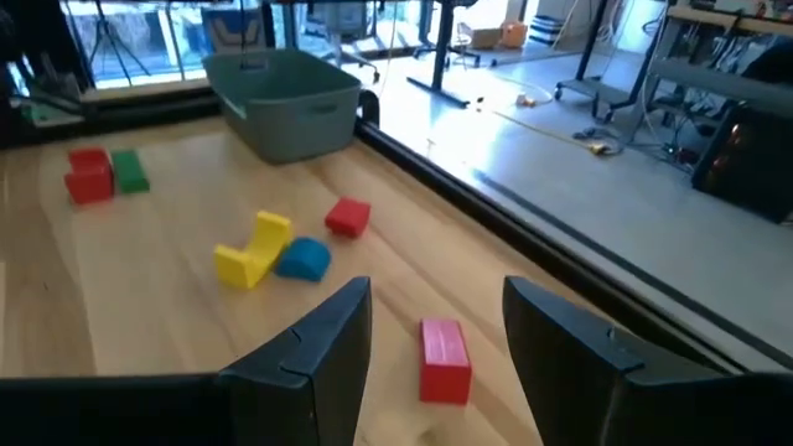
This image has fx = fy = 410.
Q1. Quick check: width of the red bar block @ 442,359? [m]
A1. 0.029 metres

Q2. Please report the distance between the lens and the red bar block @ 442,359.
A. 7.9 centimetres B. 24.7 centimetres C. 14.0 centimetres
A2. B.

